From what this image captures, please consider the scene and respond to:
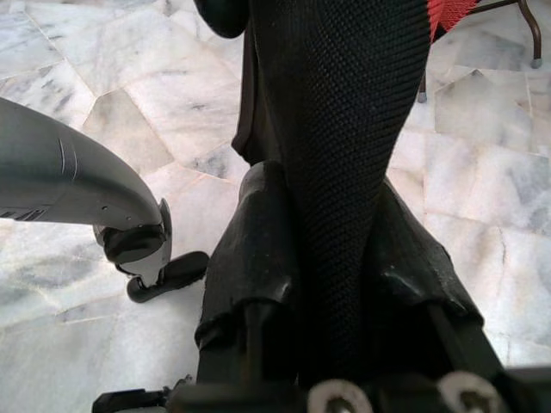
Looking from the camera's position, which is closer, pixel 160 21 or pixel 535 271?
pixel 535 271

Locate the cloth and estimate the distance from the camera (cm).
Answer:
[344, 171], 5.8 cm

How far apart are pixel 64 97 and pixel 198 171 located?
20.15 inches

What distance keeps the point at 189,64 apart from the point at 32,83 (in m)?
0.494

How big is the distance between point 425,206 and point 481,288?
0.746 ft

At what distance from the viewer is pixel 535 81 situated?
104.3 cm

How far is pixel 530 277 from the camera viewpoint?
81.1 cm

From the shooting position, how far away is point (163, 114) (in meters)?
0.986

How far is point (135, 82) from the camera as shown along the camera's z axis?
41.22 inches

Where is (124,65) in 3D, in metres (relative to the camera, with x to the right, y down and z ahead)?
(-0.474, -0.438, 1.083)

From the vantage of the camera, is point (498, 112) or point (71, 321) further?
point (498, 112)

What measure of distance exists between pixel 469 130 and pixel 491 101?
0.443 feet

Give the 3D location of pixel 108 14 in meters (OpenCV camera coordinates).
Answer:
(-0.591, -0.679, 1.223)

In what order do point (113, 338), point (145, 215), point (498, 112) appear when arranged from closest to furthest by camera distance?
point (145, 215), point (113, 338), point (498, 112)

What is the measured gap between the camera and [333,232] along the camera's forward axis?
5.9 cm

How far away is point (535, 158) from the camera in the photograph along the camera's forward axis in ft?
3.054

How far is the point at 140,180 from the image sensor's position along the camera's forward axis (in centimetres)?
41.9

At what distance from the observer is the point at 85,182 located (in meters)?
0.319
